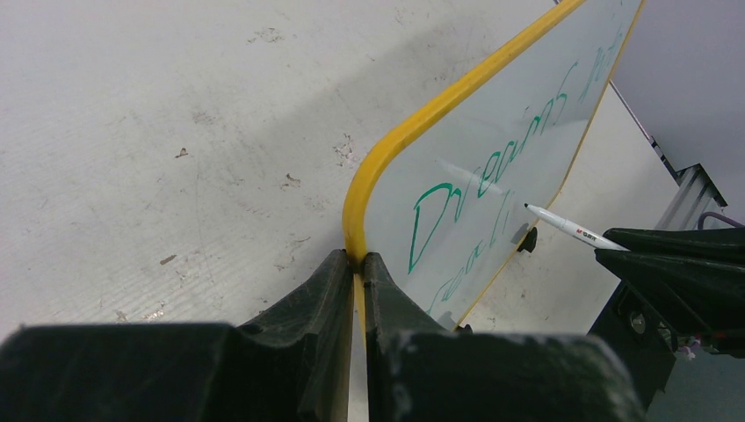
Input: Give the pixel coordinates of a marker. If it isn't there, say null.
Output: (574, 232)
